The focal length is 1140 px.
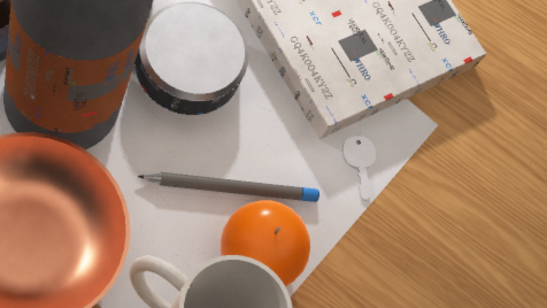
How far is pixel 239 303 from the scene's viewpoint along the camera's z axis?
2.610 ft

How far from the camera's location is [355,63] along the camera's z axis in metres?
0.904

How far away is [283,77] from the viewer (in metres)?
0.910

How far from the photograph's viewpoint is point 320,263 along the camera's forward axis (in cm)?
86.1

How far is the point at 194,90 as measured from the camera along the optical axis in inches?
33.46

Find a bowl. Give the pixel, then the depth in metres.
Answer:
(25, 230), 0.810 metres

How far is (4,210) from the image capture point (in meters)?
0.811

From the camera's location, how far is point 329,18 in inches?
36.00
